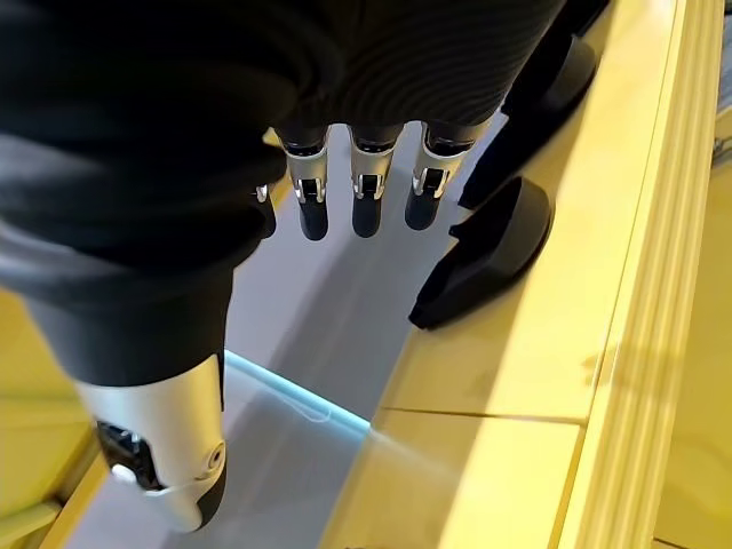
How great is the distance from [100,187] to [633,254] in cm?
28.3

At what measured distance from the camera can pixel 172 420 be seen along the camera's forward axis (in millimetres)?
68

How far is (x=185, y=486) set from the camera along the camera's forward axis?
0.08m

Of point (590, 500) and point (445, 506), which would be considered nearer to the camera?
point (590, 500)

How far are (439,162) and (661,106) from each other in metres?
0.26

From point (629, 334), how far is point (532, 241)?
146mm

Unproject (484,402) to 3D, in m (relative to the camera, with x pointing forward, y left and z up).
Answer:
(0.318, -0.120, -0.096)

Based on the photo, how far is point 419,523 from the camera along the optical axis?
0.33m

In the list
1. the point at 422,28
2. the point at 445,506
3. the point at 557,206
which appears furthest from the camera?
the point at 557,206

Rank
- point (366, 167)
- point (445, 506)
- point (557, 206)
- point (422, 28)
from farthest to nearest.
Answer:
point (557, 206) > point (445, 506) > point (366, 167) > point (422, 28)

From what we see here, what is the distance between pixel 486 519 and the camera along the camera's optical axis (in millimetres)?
248

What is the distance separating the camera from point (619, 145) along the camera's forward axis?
0.30 meters

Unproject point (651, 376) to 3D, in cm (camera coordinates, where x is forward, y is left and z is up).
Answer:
(20.2, -17.0, -4.7)

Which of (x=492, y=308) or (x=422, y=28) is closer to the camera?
(x=422, y=28)

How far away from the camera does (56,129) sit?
0.147ft

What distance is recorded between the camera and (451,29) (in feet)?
0.21

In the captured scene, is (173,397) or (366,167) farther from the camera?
(366,167)

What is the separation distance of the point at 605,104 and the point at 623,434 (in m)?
0.33

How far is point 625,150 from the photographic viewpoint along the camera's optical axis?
0.29 m

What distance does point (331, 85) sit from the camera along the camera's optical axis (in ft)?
0.22

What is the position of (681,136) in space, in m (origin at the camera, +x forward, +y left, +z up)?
(0.257, -0.239, 0.112)

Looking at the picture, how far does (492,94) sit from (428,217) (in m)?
0.09

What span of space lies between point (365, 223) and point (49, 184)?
5.90 inches
